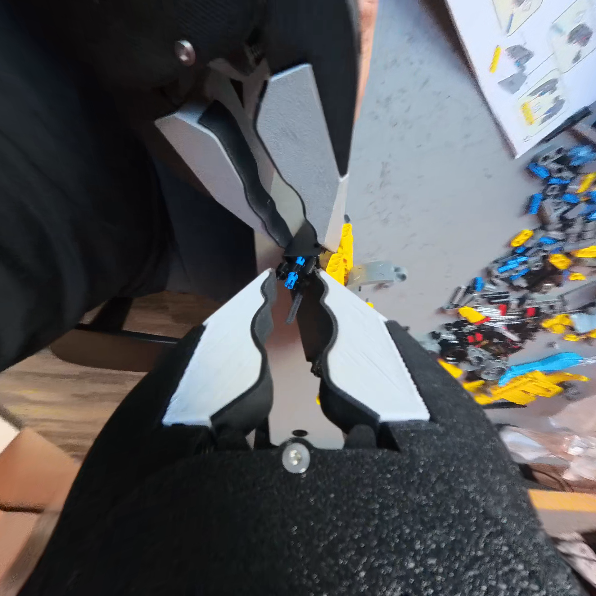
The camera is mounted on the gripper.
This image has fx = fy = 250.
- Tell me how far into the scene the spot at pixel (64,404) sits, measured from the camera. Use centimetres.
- 199.7cm
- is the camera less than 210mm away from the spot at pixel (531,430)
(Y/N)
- N
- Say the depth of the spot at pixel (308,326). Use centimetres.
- 17.4cm
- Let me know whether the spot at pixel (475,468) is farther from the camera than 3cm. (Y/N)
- Y
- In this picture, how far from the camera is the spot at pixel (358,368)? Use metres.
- 0.077m
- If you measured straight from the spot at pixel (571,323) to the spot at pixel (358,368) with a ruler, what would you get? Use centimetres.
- 35.8cm
